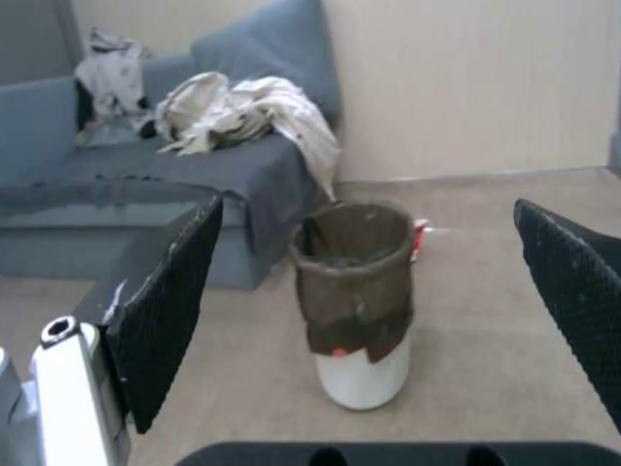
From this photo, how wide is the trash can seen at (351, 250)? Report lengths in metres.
0.20 metres
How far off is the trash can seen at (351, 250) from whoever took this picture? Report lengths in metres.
0.80 metres
